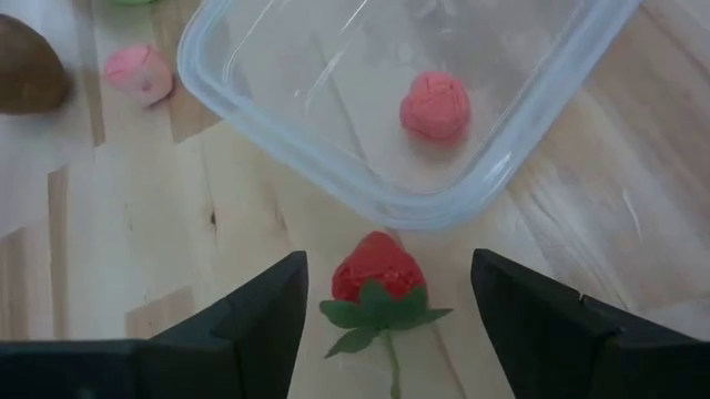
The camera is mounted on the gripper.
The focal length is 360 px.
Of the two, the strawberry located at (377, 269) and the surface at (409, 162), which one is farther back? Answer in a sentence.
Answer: For the strawberry located at (377, 269) versus the surface at (409, 162), the deeper object is the surface at (409, 162).
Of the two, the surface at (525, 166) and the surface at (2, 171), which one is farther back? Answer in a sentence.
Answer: For the surface at (525, 166) versus the surface at (2, 171), the deeper object is the surface at (2, 171).
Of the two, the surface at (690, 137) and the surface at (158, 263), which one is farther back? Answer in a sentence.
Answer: For the surface at (690, 137) versus the surface at (158, 263), the deeper object is the surface at (158, 263).
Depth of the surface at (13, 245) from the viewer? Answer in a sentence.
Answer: The surface at (13, 245) lies at roughly 20.1 cm from the camera.
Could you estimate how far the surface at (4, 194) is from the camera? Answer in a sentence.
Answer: From the lens, the surface at (4, 194) is about 21.6 cm away.
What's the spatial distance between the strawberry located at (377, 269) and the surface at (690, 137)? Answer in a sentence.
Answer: In the real scene, the strawberry located at (377, 269) and the surface at (690, 137) are separated by 11.6 cm, point to point.
